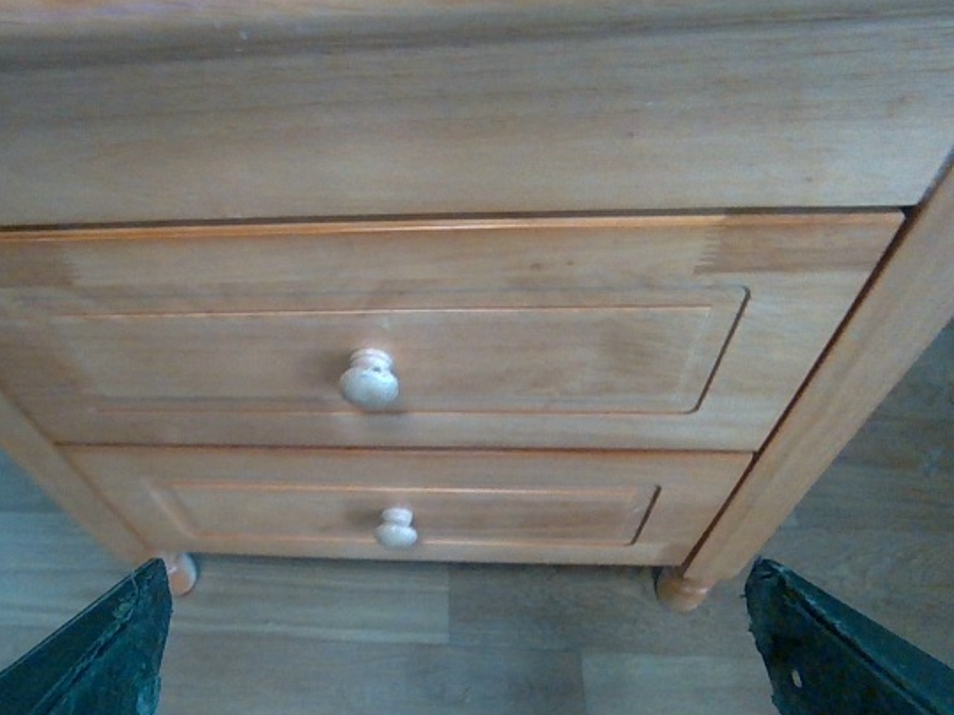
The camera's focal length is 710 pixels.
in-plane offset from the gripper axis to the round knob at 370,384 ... 1.6 cm to the left; 6.2 cm down
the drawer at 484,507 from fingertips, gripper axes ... 4.6 cm to the right; 17.9 cm down; 25.3 cm forward
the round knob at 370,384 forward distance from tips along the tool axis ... 17.9 cm
